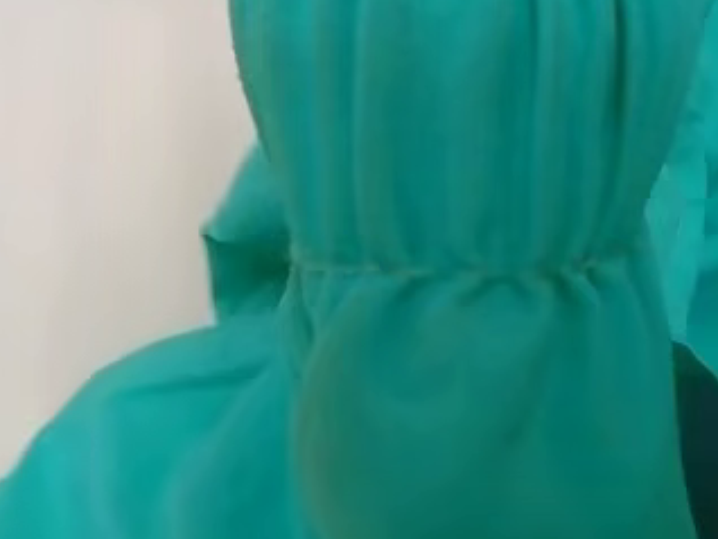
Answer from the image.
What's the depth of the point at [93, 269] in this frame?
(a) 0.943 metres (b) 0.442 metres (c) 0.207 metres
(c)
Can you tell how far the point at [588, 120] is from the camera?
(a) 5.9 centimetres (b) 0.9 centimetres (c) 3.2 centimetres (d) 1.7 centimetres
(a)
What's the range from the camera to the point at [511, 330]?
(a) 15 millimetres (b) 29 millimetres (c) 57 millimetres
(c)
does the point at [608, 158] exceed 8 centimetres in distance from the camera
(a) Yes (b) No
(b)
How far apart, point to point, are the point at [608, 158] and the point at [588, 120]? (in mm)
3 millimetres
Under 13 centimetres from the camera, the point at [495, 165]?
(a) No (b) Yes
(b)
